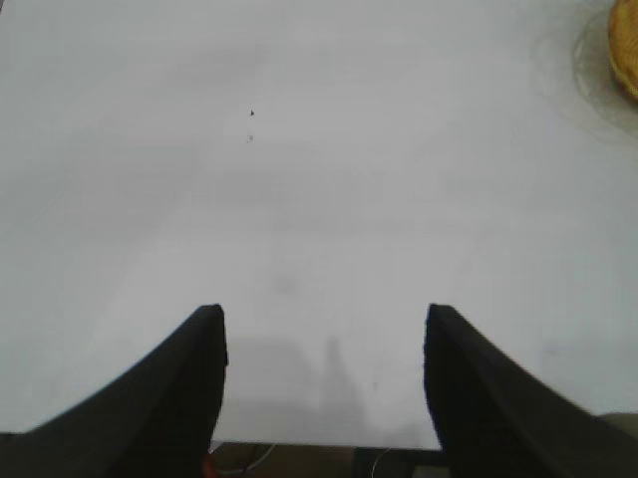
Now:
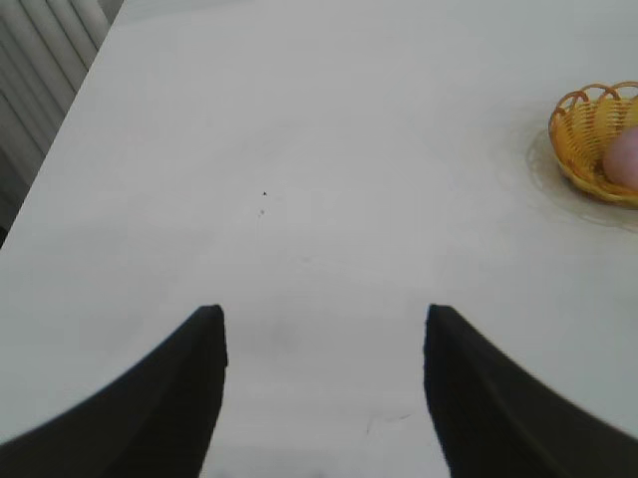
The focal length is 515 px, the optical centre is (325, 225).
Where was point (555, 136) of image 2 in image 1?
[615, 34]
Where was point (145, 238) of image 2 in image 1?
[119, 165]
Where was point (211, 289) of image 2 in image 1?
[199, 228]
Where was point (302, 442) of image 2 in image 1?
[303, 398]
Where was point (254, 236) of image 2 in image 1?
[245, 162]
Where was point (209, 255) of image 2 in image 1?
[194, 186]
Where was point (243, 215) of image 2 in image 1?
[231, 135]
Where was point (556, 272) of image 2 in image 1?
[590, 206]
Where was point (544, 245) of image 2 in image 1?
[581, 172]
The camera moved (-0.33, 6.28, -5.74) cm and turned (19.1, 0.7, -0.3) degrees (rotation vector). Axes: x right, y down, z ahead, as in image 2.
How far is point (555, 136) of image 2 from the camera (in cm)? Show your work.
In image 1: (615, 34)
Lens distortion: small
Without the rotation = (615, 34) rotated by (-19.1, -0.7, 0.3) degrees = (590, 216)
Disparity in y = 216 - 136 = 80 px
Pixels from centre = 216 - 225 = -9 px
Depth = (focal length * move down - pixels from centre * move ahead) / disparity = (515 * 6.28 - (-9) * (-5.74)) / 80 = (3234.2 - 51.66) / 80 = 3182.54 / 80 = 39.8 cm
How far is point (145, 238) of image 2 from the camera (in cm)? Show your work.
In image 1: (119, 165)
Lens distortion: small
Without the rotation = (119, 165) rotated by (-19.1, -0.7, 0.3) degrees = (108, 338)
Disparity in y = 338 - 238 = 100 px
Pixels from centre = 338 - 225 = 113 px
Depth = (focal length * move down - pixels from centre * move ahead) / disparity = (515 * 6.28 - 113 * (-5.74)) / 100 = (3234.2 - (-648.62)) / 100 = 3882.82 / 100 = 38.8 cm
